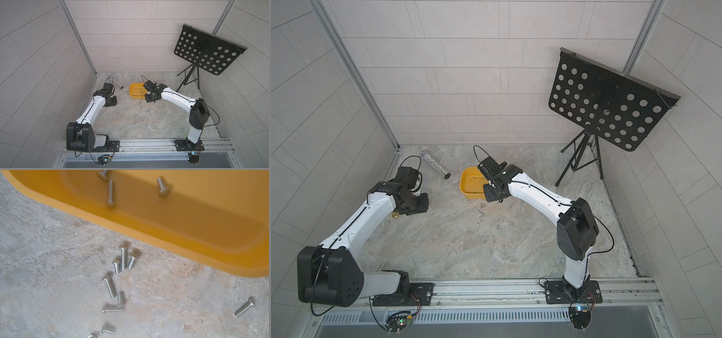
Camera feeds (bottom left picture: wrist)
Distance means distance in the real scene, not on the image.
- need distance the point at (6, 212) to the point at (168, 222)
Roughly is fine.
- 7 inches.
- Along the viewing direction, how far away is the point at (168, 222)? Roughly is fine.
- 8 inches.
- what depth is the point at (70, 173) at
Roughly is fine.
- 9 inches.
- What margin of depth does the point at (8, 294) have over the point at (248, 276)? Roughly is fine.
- 5 inches.
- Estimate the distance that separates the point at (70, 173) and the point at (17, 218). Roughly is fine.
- 3 inches.
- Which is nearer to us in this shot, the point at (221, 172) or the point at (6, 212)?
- The point at (221, 172).
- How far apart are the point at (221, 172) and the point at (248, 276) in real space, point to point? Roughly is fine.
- 4 inches.
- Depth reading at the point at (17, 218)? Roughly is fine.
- 10 inches.
